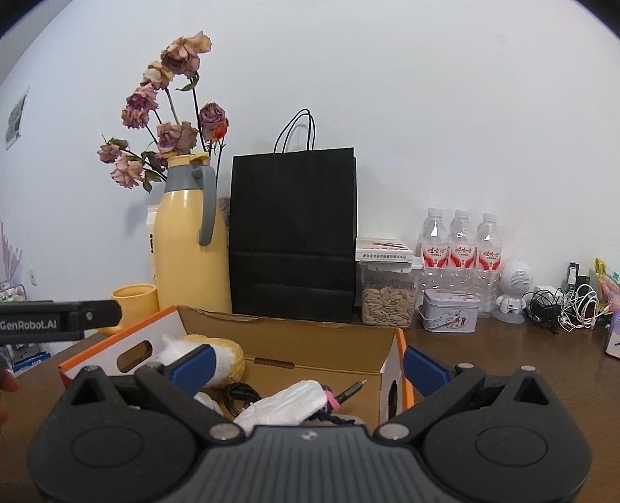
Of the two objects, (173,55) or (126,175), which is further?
(126,175)

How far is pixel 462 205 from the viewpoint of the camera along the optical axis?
0.55 m

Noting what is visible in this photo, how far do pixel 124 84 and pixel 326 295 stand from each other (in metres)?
0.97

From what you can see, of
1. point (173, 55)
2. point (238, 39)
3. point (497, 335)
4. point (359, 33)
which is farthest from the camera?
point (238, 39)

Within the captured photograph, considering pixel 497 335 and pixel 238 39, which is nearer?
pixel 497 335

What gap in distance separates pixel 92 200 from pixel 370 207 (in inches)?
36.42

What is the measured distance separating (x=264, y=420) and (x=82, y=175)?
3.663 feet

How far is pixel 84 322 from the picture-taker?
135 millimetres

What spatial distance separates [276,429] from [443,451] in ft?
0.12

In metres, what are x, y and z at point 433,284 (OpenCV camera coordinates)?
(0.251, 0.012, 0.553)

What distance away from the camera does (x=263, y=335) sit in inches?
15.03

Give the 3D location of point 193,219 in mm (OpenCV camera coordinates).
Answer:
(-187, -95, 429)

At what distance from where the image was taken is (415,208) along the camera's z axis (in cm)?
57.9

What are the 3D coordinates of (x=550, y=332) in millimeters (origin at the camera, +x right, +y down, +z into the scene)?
(503, 111, 440)

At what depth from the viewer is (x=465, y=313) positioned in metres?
0.47

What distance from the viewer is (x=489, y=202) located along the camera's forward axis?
535mm

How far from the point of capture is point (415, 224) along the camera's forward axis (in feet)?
1.93

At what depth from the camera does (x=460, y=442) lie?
0.05 meters

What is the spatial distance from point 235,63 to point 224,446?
2.679 feet

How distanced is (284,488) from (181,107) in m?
0.86

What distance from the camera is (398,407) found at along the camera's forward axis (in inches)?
8.48

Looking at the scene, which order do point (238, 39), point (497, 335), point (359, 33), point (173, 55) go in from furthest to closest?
point (238, 39), point (359, 33), point (497, 335), point (173, 55)
